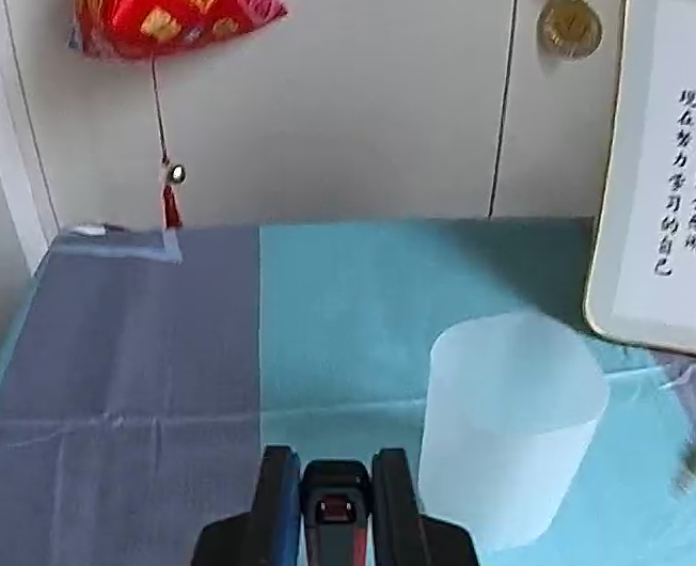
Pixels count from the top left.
> is the surface at (555, 511) more distant from the lens than the surface at (44, 375)
Return JSON.
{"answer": false}
> Which one is farther, camera-wise: the surface at (595, 404) or the surface at (605, 286)? Return JSON.
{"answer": "surface at (605, 286)"}
> What's the depth to the surface at (511, 420) in centimeters? Return JSON.
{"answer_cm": 28.8}
> Please tell me the depth of the surface at (67, 120) as seen from the camera. (Unit: centimeters) Return JSON.
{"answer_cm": 65.8}
> Estimate depth: the surface at (501, 499). (Unit: centimeters) Return JSON.
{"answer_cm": 26.2}
